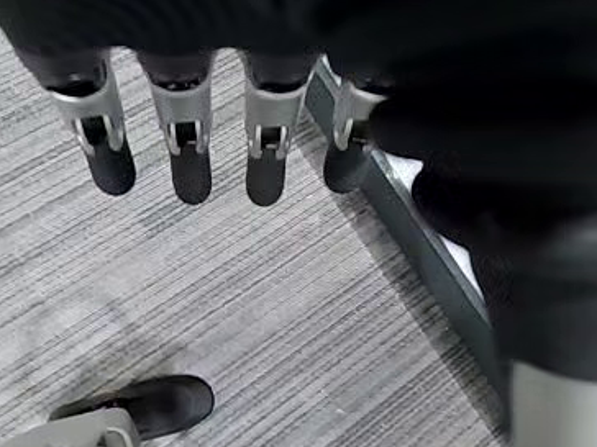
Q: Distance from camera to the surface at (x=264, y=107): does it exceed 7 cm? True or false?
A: True
